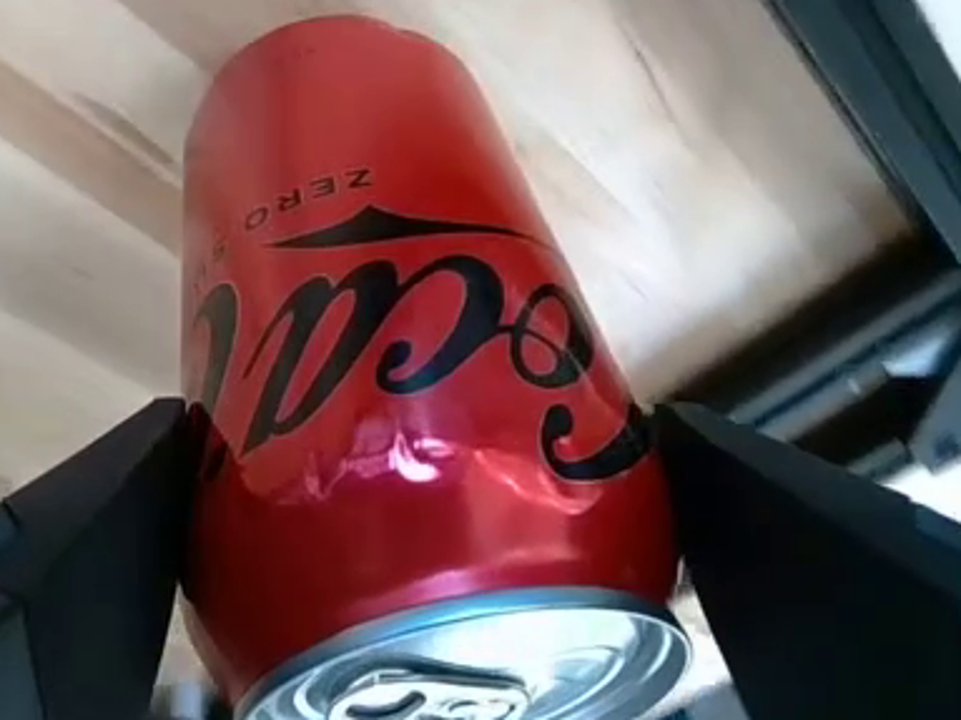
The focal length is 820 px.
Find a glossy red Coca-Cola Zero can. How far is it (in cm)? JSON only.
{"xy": [435, 560], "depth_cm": 7.8}
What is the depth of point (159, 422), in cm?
9.6
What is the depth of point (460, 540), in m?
0.078
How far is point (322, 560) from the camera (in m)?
0.080
